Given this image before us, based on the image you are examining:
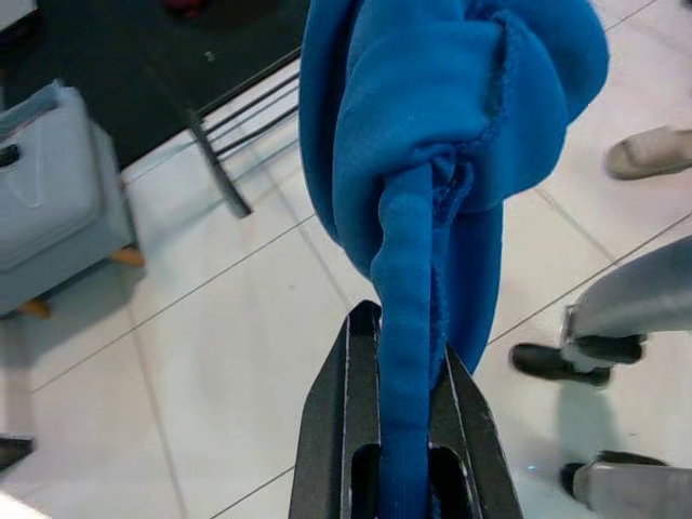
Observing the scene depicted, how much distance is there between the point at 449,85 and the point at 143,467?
105.8cm

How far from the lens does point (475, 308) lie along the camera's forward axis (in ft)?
0.418

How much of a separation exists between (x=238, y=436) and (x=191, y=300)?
1.149 ft

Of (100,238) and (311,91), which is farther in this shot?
(100,238)

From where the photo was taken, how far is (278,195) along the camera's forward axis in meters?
1.169

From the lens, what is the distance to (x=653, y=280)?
429mm

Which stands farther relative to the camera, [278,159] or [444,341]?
[278,159]

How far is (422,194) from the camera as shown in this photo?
82mm

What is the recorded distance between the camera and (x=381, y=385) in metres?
0.071

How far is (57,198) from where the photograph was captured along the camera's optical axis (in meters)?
0.907

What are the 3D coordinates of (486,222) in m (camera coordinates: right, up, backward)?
(0.036, 0.009, -0.113)

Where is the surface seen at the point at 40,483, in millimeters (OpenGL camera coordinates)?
(-663, -489, -940)

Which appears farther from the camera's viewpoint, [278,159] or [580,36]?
[278,159]

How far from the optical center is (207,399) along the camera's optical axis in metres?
0.952

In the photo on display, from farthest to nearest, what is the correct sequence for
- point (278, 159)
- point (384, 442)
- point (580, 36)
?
point (278, 159) > point (580, 36) > point (384, 442)

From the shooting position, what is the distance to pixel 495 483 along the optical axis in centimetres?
6.2

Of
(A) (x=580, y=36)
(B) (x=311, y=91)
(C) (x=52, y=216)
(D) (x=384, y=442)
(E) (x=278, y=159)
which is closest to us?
(D) (x=384, y=442)

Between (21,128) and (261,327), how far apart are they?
0.733 metres

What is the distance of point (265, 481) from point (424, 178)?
3.021ft

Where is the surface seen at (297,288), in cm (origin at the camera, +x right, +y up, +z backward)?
(-11.8, -7.1, -103.2)

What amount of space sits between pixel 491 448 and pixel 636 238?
995mm

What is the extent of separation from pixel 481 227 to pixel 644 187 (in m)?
1.018

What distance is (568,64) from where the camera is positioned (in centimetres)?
9.9
